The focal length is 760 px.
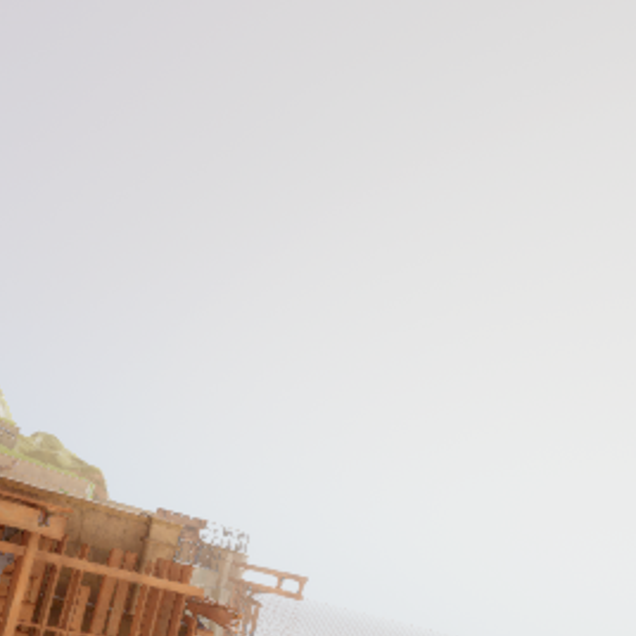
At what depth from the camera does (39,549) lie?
9.44m

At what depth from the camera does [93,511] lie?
1038cm

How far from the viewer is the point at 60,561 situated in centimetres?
945

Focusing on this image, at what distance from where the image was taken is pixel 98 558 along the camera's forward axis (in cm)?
1029

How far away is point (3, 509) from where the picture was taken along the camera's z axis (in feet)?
29.1

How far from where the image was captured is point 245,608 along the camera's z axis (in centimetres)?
3429
